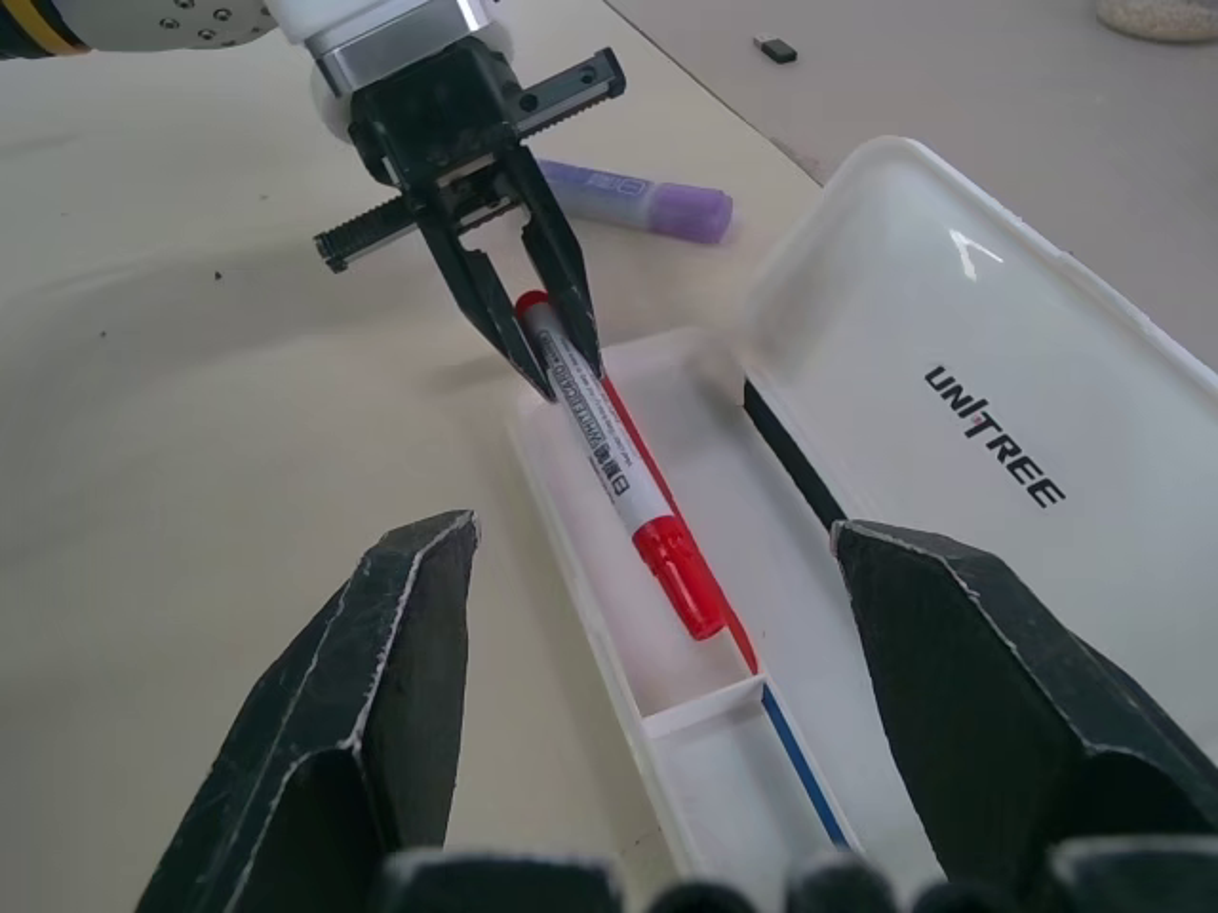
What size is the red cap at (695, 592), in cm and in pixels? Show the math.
Real size ≈ 3.3 cm
Endpoints: (651, 522), (719, 630)
Size in pixels = sqrt((719 - 651)^2 + (630 - 522)^2) = 128 px
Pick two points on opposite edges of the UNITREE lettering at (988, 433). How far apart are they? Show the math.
Real size ≈ 5.1 cm
Endpoints: (934, 368), (1048, 505)
Size in pixels = sqrt((1048 - 934)^2 + (505 - 368)^2) = 178 px
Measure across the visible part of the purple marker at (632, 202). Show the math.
Real size ≈ 2.3 cm
Endpoints: (628, 226), (637, 178)
Size in pixels = sqrt((637 - 628)^2 + (226 - 178)^2) = 49 px
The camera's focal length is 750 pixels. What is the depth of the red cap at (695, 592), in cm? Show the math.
Distance from the camera = focal length * real size / size in pixels = 750 * 3.3 / 128 = 19.3 cm
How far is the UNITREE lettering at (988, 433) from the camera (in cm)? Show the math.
Distance from the camera = focal length * real size / size in pixels = 750 * 5.1 / 178 = 21.5 cm
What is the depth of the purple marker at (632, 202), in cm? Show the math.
Distance from the camera = focal length * real size / size in pixels = 750 * 2.3 / 49 = 35.2 cm
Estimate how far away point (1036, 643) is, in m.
0.066
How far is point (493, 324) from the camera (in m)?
0.233
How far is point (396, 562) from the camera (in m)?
0.078
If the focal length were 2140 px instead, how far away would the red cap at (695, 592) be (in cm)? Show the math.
Distance from the camera = focal length * real size / size in pixels = 2140 * 3.3 / 128 = 55.2 cm
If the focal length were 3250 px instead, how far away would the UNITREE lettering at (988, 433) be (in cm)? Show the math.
Distance from the camera = focal length * real size / size in pixels = 3250 * 5.1 / 178 = 93.1 cm
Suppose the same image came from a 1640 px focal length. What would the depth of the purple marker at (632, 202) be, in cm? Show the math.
Distance from the camera = focal length * real size / size in pixels = 1640 * 2.3 / 49 = 77.0 cm
